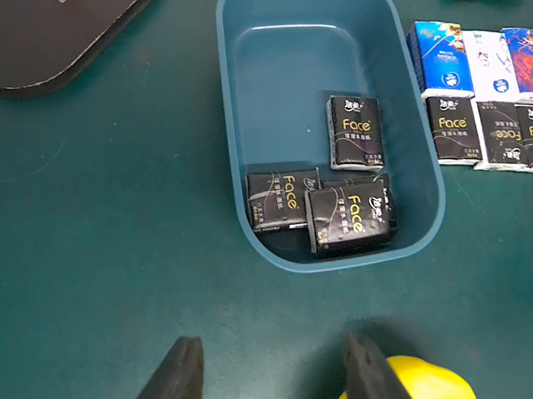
how far is the shallow blue box at (x=291, y=71) in front of gripper along the direction its pointing
A: 63.8 cm
B: 29.5 cm
B: 29.5 cm
Which way to the shallow blue box at (x=291, y=71) from the tool tip, left or right?
A: right
B: left
A: right
